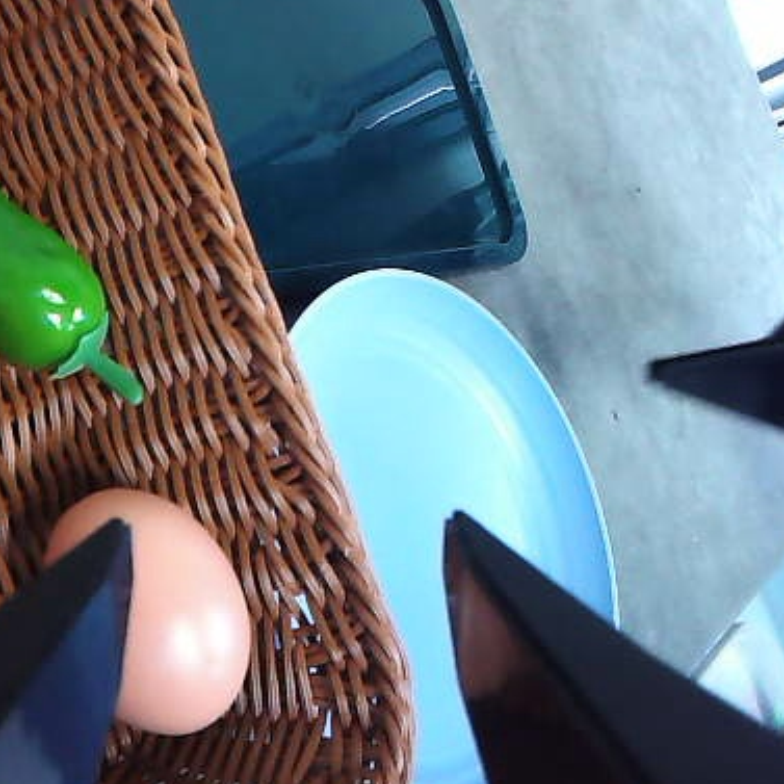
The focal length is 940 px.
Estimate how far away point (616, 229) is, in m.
0.58
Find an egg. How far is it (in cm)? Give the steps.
Pixel: (188, 624)
Edge pixels: (106, 490), (212, 721)
Apparent size = √((212 - 106)² + (721 - 490)²) = 254 px
Actual size ≈ 5.9 cm
Depth = focal length × actual size / apparent size = 940 × 5.9 / 254 = 21.8 cm
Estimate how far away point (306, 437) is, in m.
0.24
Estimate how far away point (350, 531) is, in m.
0.24
